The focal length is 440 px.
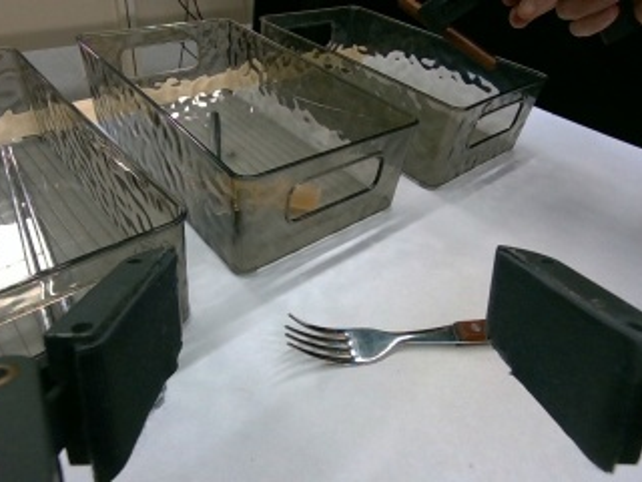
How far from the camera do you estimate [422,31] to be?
0.50 metres

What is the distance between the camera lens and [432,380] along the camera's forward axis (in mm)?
240

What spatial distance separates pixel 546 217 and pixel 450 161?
0.310ft

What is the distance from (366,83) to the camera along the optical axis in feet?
1.28

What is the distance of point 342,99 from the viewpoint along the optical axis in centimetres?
35.9

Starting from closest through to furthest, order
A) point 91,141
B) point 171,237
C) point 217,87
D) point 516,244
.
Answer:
1. point 171,237
2. point 91,141
3. point 516,244
4. point 217,87

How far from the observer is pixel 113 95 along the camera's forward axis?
336 mm

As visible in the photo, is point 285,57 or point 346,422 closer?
point 346,422

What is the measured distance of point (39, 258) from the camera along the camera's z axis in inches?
10.39

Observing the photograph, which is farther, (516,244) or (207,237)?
(516,244)

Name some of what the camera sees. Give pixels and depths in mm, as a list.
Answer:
- fork [368,342]: 253 mm

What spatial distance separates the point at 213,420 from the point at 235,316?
6.5 cm

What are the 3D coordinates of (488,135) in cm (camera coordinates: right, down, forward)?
(15.2, -9.6, 40.3)

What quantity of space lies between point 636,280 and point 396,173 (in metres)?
0.19

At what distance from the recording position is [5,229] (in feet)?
0.91

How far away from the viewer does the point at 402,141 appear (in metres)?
0.31

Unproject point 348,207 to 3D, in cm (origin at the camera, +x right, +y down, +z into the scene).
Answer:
(1.9, -2.4, 31.2)

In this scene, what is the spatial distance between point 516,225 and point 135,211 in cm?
29.1
